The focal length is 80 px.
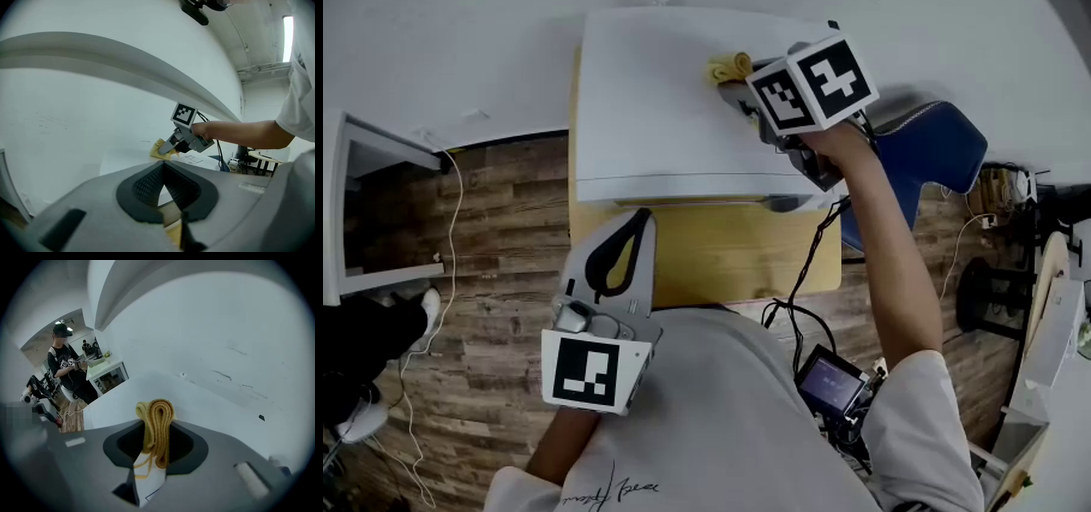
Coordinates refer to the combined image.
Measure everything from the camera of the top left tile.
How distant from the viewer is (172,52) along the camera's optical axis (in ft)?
1.410

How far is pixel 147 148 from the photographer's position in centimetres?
58.8

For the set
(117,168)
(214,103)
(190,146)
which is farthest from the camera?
(214,103)

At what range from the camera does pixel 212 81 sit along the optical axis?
2.274 feet

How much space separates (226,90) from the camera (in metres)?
0.918

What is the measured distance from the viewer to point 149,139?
58.9cm

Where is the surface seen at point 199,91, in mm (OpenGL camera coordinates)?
(400, 331, -696)

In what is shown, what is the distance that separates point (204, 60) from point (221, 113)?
95.2 cm

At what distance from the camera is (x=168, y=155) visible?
0.285 m

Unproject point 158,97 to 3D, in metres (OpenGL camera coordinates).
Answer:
(0.010, 0.211, -0.594)

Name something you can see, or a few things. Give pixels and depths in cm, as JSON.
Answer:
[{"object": "cloth", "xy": [155, 151], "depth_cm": 29.9}]

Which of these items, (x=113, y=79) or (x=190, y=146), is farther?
(x=113, y=79)

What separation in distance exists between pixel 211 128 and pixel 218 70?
3.611 feet

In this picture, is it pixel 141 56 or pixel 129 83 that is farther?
pixel 129 83

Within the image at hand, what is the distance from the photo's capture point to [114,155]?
0.284 m

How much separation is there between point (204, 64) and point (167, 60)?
48.0 centimetres

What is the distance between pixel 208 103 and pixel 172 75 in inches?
27.36

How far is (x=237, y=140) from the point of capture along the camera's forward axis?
193 mm
